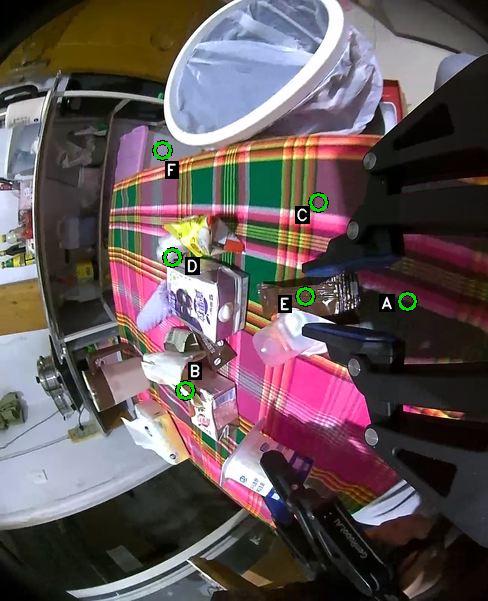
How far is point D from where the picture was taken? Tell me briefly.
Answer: 22.9 cm, roughly.
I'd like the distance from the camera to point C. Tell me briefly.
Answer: 13.2 cm.
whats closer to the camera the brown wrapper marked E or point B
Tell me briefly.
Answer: Should be the brown wrapper marked E.
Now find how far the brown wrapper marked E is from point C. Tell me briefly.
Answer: Best guess: 6.3 cm.
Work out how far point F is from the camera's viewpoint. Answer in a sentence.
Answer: The depth is 70.3 cm.
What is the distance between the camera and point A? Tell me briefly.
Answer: About 11.0 cm from the camera.
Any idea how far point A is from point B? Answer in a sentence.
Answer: The distance is about 20.0 cm.
